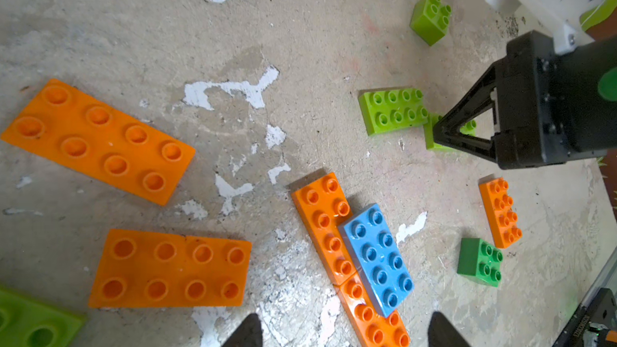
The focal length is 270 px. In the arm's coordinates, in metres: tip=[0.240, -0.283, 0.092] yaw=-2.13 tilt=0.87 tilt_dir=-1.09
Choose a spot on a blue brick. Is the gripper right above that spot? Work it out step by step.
Blue brick: pixel (376, 261)
Where the gripper would land: (279, 296)
Offset right in the picture ≈ 0.059 m
Offset up in the picture ≈ 0.018 m
Picture right, in the arm's axes = (cos(yaw), sin(yaw)) = (cos(-2.13), sin(-2.13)) = (-0.531, -0.848)
Picture up, in the arm's axes = (-sin(yaw), cos(yaw)) = (0.848, -0.531)
Move = offset right × picture right + offset up × picture up = 0.059 × (-0.531, -0.848) + 0.018 × (0.848, -0.531) = (-0.016, -0.060) m
Target = tip + move = (0.240, -0.283) + (-0.016, -0.060) = (0.224, -0.343) m
Distance to move = √((-0.016)² + (-0.060)²) = 0.062 m
Lined up (within 0.02 m)? 0.062 ≥ 0.02, so no
